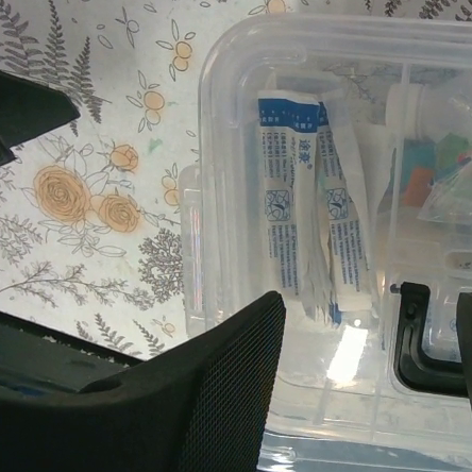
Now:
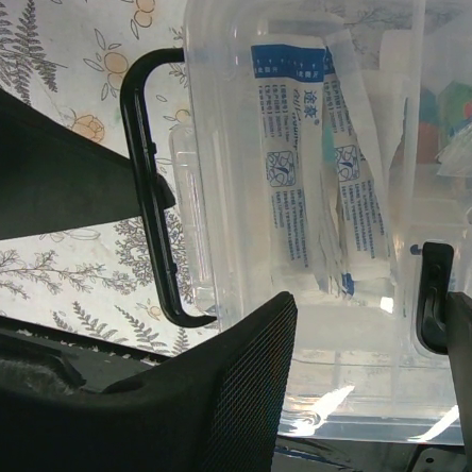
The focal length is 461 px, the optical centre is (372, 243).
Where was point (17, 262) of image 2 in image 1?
[50, 273]
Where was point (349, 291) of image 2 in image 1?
[336, 320]
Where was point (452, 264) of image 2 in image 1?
[428, 304]
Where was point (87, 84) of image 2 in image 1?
[127, 118]
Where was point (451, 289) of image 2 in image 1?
[427, 328]
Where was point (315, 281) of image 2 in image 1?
[303, 308]
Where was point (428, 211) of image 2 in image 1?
[408, 251]
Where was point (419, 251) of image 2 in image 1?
[397, 290]
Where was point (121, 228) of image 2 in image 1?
[145, 247]
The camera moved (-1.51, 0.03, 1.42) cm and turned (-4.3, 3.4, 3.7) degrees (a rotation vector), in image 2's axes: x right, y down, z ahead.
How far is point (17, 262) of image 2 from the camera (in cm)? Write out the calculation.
Same point in image 1: (50, 273)
Lens distortion: too large to triangulate
Depth ≈ 30.5 cm
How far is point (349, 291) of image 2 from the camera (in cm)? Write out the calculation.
Same point in image 1: (336, 320)
Lens distortion: small
Without the rotation = (336, 320) rotated by (4.3, -3.4, -3.7) degrees = (313, 288)
Shift in x = 313 - 349 = -36 px
Pixels from centre = 313 - 372 = -59 px
Depth = (focal length * move right - pixels from centre * move ahead) / shift = (461 * (-1.51) - (-59) * 1.42) / (-36) = (-696.11 - (-83.78)) / (-36) = -612.33 / (-36) = 17.0 cm
